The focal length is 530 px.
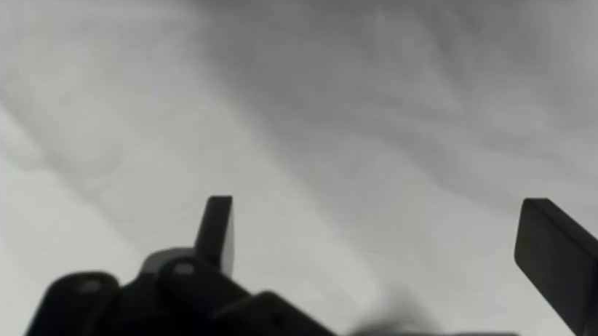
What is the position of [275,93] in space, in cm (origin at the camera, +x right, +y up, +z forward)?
(-1.1, 3.4, 23.9)

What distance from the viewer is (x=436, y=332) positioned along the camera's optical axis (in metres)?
0.289

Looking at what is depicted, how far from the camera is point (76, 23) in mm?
229

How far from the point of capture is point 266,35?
0.228 meters

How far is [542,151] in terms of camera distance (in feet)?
0.795

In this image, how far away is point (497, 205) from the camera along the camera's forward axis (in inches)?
10.06

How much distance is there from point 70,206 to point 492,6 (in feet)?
0.723

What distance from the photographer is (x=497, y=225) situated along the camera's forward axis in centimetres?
26.0

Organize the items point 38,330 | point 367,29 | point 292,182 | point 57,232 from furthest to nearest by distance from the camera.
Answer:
point 57,232
point 292,182
point 367,29
point 38,330

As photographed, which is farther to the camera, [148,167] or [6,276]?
[6,276]

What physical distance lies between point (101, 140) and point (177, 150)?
3.7 cm

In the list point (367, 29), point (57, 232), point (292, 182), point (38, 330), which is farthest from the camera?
point (57, 232)

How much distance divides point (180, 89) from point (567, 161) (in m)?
0.177

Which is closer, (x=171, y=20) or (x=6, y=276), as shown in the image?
(x=171, y=20)

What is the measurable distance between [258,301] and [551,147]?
0.190m

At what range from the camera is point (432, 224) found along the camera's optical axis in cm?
26.2

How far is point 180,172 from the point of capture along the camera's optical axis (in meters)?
0.259

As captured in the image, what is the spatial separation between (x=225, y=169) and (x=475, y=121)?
0.117 metres

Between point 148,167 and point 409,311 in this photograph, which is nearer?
point 148,167

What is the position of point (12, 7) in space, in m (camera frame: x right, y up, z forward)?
(-0.126, 0.070, 0.226)

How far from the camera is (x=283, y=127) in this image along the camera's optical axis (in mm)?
246

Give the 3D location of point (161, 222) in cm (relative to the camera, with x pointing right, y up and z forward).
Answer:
(-7.1, -2.8, 27.2)

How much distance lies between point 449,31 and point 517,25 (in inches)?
1.06
